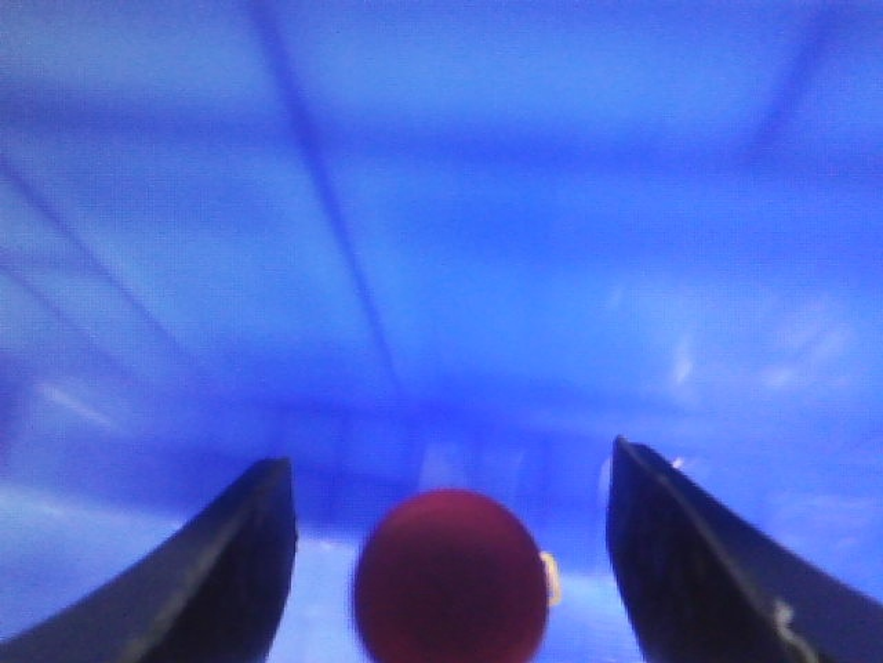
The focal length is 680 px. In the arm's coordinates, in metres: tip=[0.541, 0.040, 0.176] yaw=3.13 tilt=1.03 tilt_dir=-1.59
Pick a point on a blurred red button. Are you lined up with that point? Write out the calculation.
Blurred red button: at (444, 578)
Spot straight below the gripper: (455, 567)
Gap right in the picture ~ -0.002 m
Gap up in the picture ~ -0.002 m
Picture right, in the arm's axes = (cos(yaw), sin(yaw)) = (cos(3.13), sin(3.13)) = (-1.000, 0.012)
Picture up, in the arm's axes = (-sin(yaw), cos(yaw)) = (-0.012, -1.000)
Move = gap right * picture right + gap up * picture up = -0.002 * (-1.000, 0.012) + (-0.002) * (-0.012, -1.000) = (0.002, 0.002) m
New position = tip + move = (0.541, 0.040) + (0.002, 0.002) = (0.543, 0.042) m
Length of the move = sqrt(0.002**2 + 0.002**2) = 0.003 m
Lined up (within 0.02 m)? 0.003 < 0.02, so yes
